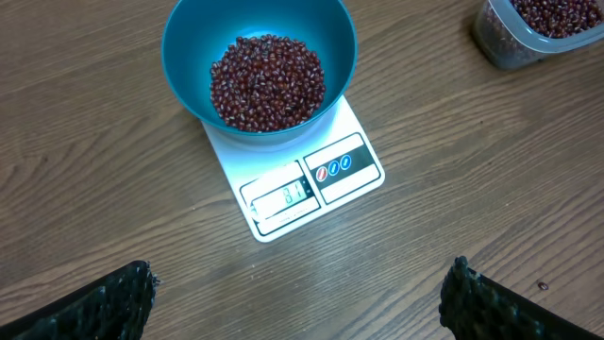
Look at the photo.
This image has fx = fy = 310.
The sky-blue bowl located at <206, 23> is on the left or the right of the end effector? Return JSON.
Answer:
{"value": "left"}
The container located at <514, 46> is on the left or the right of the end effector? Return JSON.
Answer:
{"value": "right"}
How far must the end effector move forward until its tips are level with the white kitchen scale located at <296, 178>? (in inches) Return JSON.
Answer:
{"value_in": 8}
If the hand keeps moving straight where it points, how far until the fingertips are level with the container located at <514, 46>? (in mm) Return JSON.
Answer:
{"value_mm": 284}
